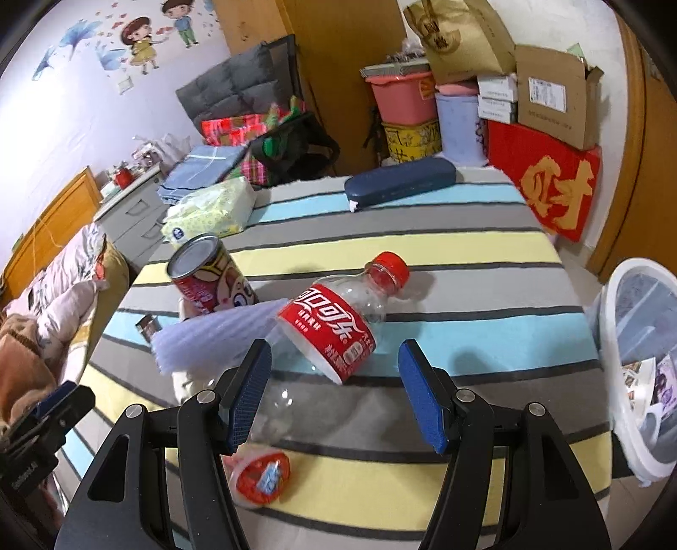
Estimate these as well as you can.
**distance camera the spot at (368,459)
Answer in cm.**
12.8cm

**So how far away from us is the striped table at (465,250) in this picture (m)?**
0.219m

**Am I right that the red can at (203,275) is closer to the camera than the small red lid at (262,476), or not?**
No

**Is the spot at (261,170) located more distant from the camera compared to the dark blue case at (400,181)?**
Yes

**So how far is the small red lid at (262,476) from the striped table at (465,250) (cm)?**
24.1cm

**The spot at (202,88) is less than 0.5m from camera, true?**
No

